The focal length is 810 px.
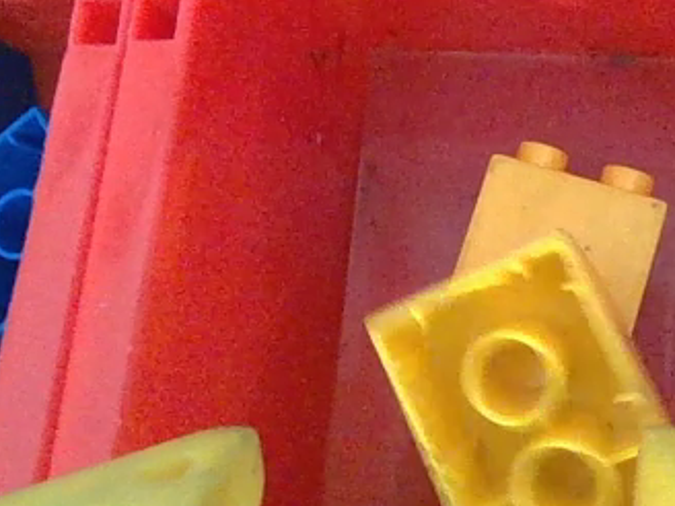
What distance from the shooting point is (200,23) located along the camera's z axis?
11.2 cm

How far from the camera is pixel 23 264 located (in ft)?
0.376

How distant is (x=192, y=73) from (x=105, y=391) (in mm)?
43

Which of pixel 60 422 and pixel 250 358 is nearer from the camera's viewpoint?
pixel 60 422

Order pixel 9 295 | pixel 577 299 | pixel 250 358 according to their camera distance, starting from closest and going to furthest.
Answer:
pixel 577 299, pixel 250 358, pixel 9 295

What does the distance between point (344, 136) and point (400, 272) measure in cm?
3.1

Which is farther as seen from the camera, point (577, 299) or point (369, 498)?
point (369, 498)

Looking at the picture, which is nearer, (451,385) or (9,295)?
(451,385)

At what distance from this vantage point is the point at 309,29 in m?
0.145

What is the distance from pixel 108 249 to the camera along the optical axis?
109mm

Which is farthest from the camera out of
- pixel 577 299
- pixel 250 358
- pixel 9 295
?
pixel 9 295

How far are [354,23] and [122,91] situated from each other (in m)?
0.065

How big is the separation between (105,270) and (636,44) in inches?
4.38

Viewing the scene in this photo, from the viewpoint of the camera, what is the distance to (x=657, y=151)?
16.0 centimetres

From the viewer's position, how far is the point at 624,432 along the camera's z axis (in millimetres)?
100

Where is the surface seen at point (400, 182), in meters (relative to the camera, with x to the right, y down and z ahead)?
(0.014, -0.016, 0.176)

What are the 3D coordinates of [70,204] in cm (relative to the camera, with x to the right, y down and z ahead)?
(-3.5, -0.7, 11.2)

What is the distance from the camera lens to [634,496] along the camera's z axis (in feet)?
0.330

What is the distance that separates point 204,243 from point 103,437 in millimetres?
29

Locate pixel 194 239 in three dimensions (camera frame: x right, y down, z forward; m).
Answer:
(-0.019, -0.002, 0.116)

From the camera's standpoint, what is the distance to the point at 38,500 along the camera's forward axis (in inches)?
3.11

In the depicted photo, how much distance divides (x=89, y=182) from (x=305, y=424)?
2.80 inches

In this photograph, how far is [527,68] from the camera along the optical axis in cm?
17.0
